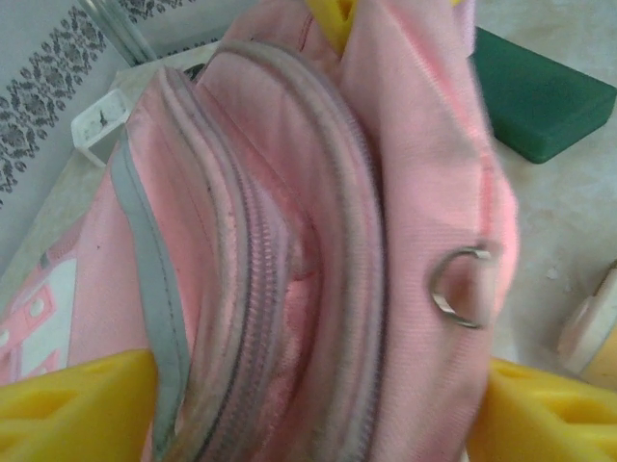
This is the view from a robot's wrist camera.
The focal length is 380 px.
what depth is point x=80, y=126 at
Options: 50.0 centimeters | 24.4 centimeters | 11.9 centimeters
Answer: 50.0 centimeters
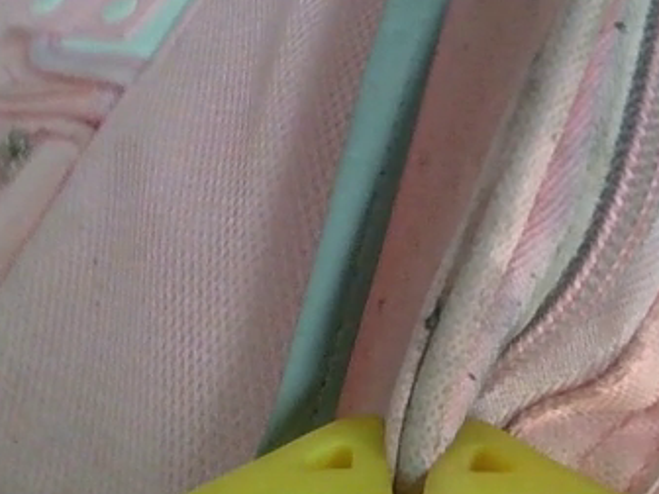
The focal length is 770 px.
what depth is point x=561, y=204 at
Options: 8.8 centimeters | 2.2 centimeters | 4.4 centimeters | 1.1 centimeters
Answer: 8.8 centimeters
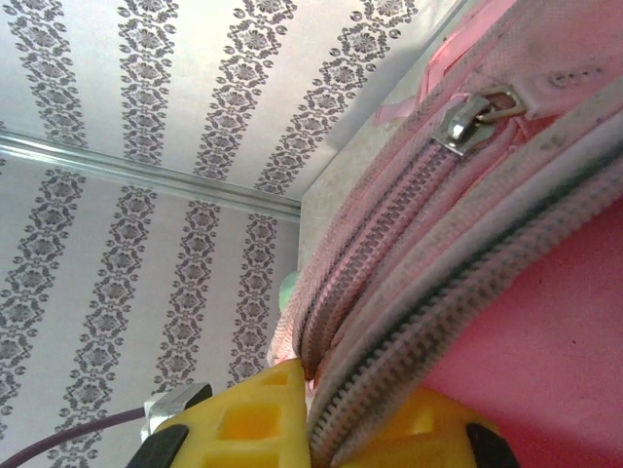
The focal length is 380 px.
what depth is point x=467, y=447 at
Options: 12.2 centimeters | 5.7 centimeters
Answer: 5.7 centimeters
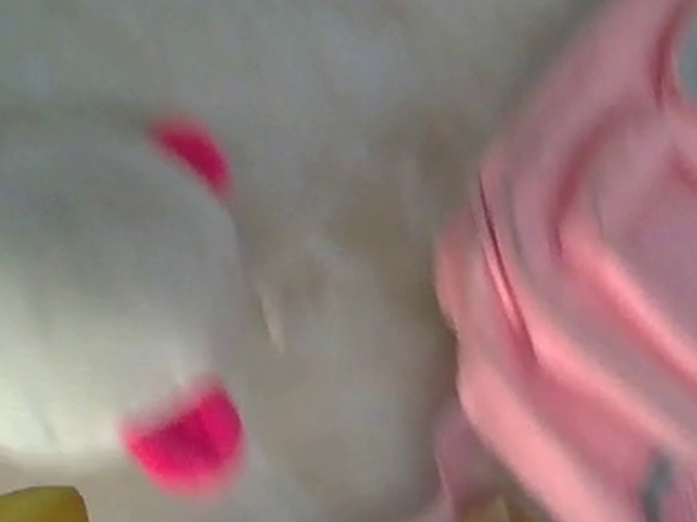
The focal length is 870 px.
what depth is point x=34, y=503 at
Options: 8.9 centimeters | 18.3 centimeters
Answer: 8.9 centimeters
